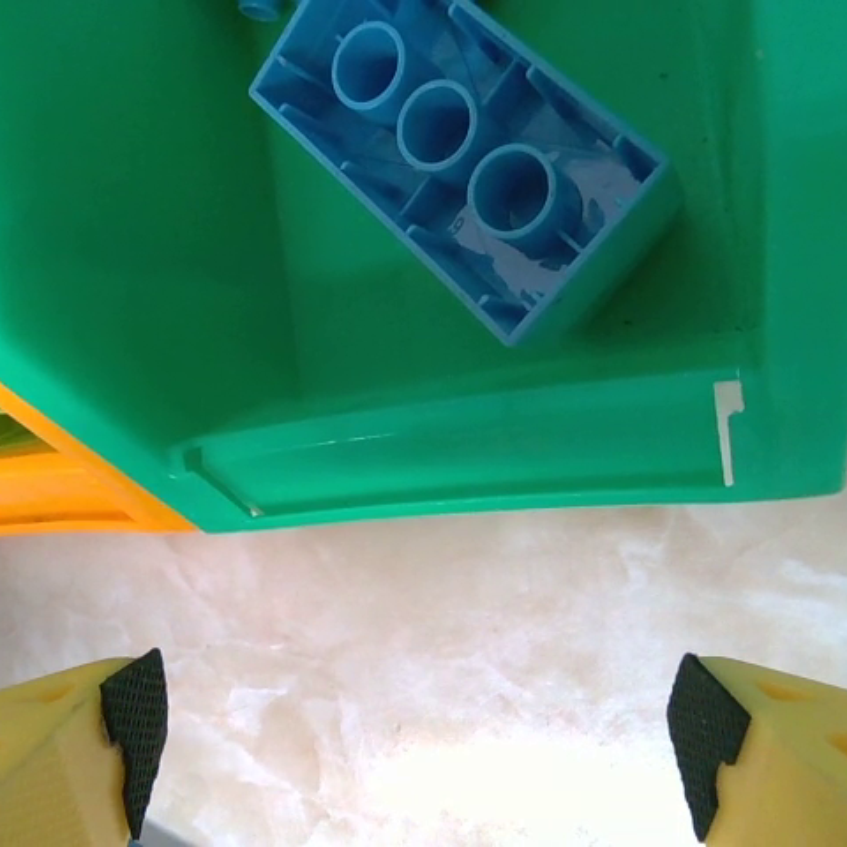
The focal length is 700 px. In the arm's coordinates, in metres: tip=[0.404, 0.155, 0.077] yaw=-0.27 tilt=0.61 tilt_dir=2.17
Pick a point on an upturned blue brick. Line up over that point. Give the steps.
Upturned blue brick: pixel (463, 166)
Where the gripper would land: (556, 573)
Offset right in the image: about 0.000 m
Offset up in the image: about 0.074 m
Image right, in the arm's axes = (cos(yaw), sin(yaw)) = (cos(-0.27), sin(-0.27)) = (0.964, -0.267)
Image up, in the arm's axes = (-sin(yaw), cos(yaw)) = (0.267, 0.964)
Move = offset right * image right + offset up * image up = 0.000 * (0.964, -0.267) + 0.074 * (0.267, 0.964) = (0.020, 0.071) m
Goal = tip + move = (0.404, 0.155) + (0.020, 0.071) = (0.424, 0.226) m
Length of the move = sqrt(0.020^2 + 0.071^2) = 0.074 m
Lined up before the move (within 0.02 m)? 0.074 >= 0.02, so no
